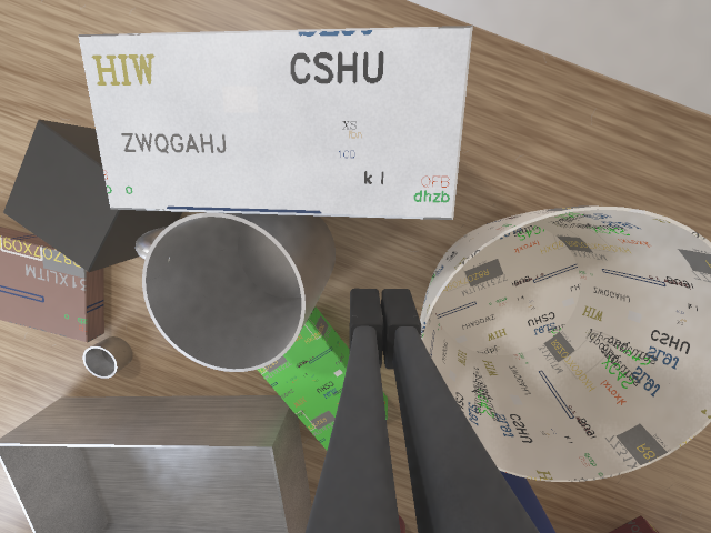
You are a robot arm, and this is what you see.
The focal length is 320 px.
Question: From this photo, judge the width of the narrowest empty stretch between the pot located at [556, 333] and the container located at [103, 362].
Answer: 10.7 inches

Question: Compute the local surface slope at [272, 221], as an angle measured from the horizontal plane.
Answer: 90°

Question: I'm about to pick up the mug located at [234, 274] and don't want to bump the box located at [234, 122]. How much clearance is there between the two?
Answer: 0.2 inches

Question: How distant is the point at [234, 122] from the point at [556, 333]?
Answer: 10.7 inches

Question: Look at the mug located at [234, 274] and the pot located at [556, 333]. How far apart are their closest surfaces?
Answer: 2.3 inches

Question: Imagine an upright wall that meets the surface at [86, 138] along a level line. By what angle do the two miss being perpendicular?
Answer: 90°

